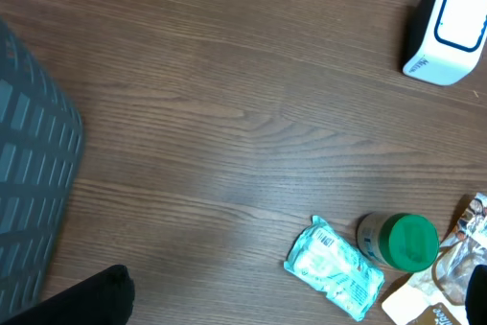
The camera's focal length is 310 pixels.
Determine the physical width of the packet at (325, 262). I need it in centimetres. Somewhere near 6.8 centimetres.
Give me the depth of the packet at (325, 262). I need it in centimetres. 39.0 centimetres, roughly.
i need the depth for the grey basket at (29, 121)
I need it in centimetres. Around 24.1 centimetres.
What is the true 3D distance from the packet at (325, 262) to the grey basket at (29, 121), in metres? 0.329 metres or so.
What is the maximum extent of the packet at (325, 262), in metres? 0.121 metres end to end.
